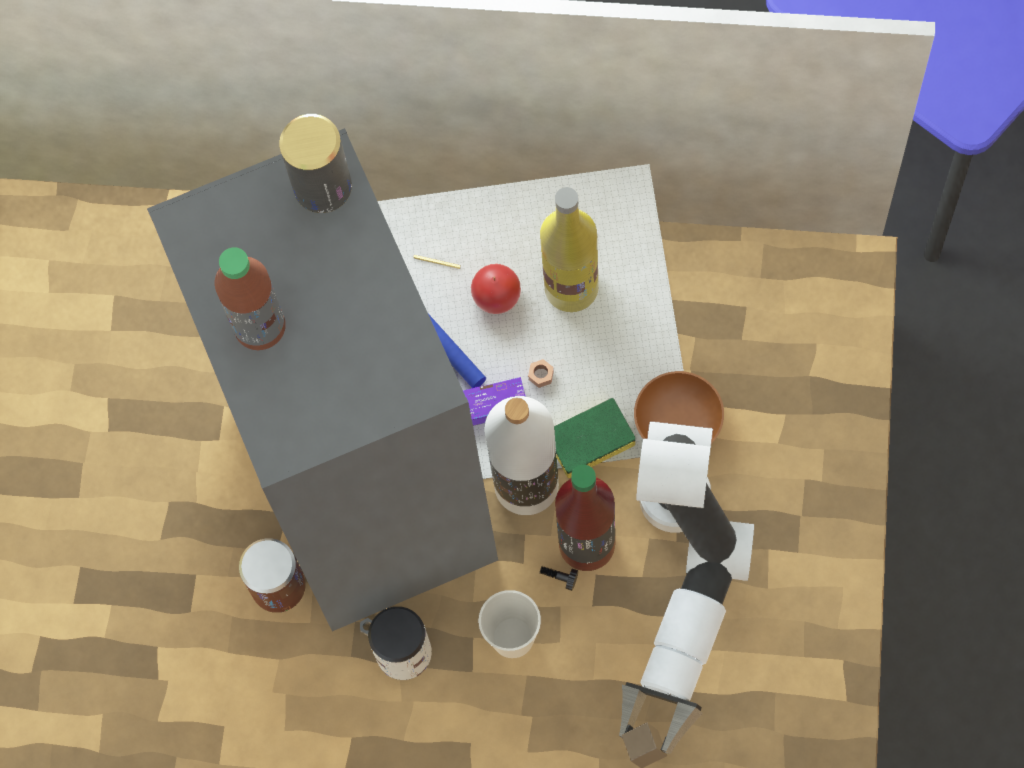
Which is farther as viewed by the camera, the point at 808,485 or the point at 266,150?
the point at 266,150

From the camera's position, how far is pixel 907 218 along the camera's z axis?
13.303 feet

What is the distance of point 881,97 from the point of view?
3.206 m

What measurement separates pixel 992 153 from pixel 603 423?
1.271 m

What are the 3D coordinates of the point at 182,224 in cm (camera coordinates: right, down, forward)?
(-37.0, -17.9, 260.7)

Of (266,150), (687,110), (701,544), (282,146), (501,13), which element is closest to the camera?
(282,146)

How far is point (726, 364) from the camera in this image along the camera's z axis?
3.203 metres

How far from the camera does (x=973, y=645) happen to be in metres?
3.792

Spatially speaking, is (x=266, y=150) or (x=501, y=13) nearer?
(x=501, y=13)

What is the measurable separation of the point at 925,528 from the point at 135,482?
1387 mm

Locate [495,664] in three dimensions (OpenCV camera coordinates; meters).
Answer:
(-0.022, 0.371, 3.074)

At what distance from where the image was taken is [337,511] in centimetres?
266.6

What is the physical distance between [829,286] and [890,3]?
666 mm

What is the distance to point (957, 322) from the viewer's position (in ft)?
13.073

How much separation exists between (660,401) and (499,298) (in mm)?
262

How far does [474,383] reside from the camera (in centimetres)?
318.3

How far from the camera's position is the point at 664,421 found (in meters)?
3.172
